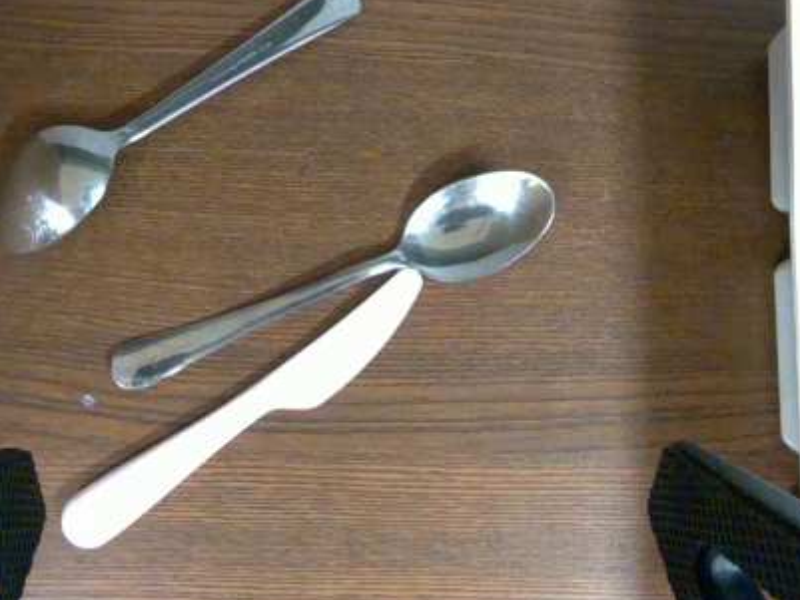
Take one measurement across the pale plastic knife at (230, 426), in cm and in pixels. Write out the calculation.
Actual size: about 17.1 cm
Opposite edges: (69, 537), (414, 300)
Apparent size = sqrt((414 - 69)^2 + (537 - 300)^2) = 419 px
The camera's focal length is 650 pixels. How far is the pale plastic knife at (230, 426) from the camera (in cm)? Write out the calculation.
Depth = focal length * actual size / apparent size = 650 * 17.1 / 419 = 26.5 cm
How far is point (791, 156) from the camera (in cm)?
23.9
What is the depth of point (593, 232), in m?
0.285
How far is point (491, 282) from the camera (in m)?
0.280
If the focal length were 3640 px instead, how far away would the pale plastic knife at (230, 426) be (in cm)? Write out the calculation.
Depth = focal length * actual size / apparent size = 3640 * 17.1 / 419 = 148.6 cm
